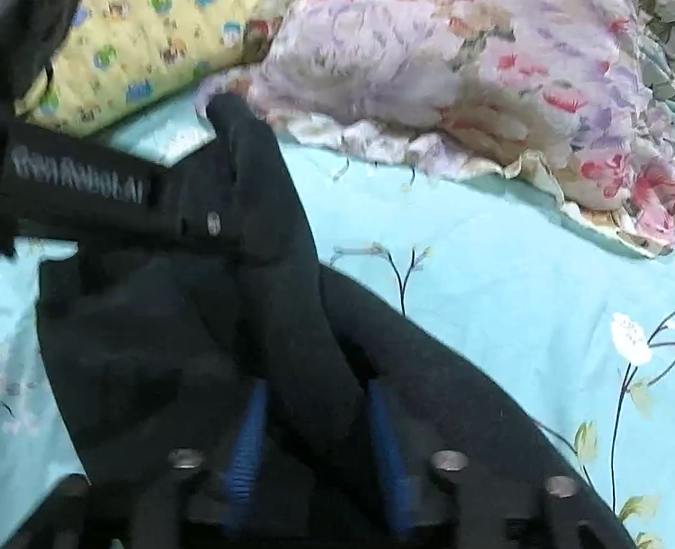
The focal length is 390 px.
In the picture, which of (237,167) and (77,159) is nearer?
(77,159)

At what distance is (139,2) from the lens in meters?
0.299

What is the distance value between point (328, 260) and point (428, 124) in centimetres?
14.5

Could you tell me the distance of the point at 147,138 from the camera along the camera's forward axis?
0.354 meters

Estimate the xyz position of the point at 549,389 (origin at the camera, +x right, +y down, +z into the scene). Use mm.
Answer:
(103, 54, 160)

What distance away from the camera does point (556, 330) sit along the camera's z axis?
0.588ft

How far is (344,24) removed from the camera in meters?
0.293

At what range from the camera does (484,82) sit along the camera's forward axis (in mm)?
241

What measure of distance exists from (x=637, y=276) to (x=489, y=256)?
0.107 m

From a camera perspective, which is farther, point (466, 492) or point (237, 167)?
point (237, 167)

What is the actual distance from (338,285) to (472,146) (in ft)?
0.616

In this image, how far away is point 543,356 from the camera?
17.1cm

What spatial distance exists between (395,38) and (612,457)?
0.318m

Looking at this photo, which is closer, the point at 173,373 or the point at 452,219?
the point at 173,373

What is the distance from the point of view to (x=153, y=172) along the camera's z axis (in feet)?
0.246

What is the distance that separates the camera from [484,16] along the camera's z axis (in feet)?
0.765

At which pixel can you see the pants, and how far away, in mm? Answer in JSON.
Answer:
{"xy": [294, 326], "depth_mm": 134}

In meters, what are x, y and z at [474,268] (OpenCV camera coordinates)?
(0.079, -0.004, 0.213)
